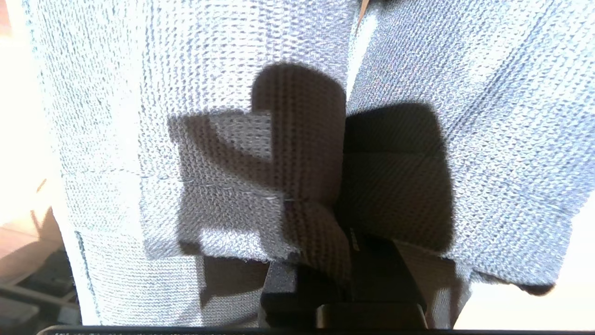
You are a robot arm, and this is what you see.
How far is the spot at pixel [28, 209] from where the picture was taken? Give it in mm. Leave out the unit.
521
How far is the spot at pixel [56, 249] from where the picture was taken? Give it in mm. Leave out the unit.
531
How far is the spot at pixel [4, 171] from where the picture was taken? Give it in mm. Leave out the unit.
511
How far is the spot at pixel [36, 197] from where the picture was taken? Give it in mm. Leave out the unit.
517
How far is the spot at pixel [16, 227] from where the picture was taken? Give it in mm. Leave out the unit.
527
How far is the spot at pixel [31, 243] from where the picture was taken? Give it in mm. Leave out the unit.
531
